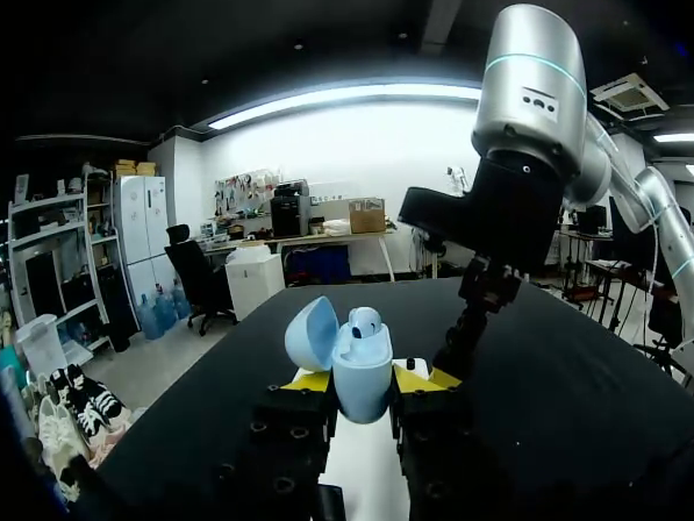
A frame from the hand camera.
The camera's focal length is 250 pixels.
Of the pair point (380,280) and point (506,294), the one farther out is point (380,280).
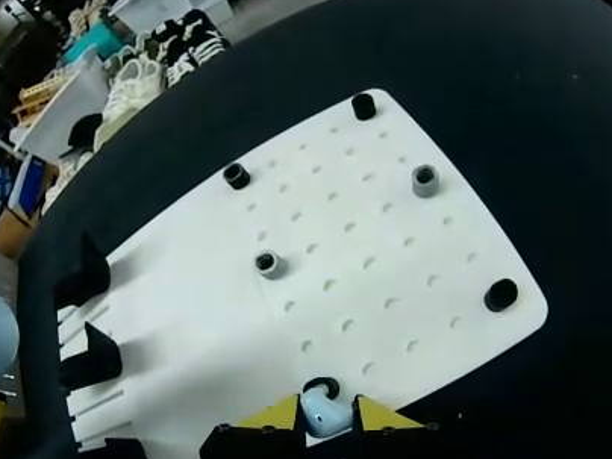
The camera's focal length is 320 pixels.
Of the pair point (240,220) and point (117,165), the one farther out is point (117,165).
